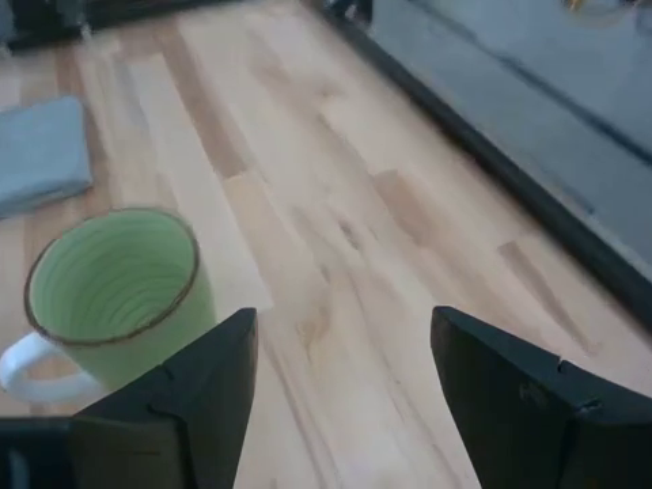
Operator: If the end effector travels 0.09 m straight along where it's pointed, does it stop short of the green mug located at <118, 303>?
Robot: yes
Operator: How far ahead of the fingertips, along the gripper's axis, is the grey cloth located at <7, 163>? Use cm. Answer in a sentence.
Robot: The approach-axis offset between the TCP and the grey cloth located at <7, 163> is 32.0 cm.
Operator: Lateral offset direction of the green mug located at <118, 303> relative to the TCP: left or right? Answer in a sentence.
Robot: The lateral correction needed for the green mug located at <118, 303> is to the left.
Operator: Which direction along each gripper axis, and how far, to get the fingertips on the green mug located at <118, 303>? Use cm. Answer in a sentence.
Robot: The hand-frame displacement from the fingertips to the green mug located at <118, 303> is 12.7 cm left, 7.6 cm down and 15.3 cm forward.
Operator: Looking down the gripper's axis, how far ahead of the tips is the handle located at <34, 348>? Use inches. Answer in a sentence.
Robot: For the fingertips to be even with the handle located at <34, 348>, the arm must advance 3.7 in.
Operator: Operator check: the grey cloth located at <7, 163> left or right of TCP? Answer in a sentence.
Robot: To grasp the grey cloth located at <7, 163>, the jaws have to slide left.
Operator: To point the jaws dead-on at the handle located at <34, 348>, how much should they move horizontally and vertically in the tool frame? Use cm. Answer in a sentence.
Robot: To center the handle located at <34, 348> on the tool axis, the gripper moves 14.7 cm left and 7.1 cm down.
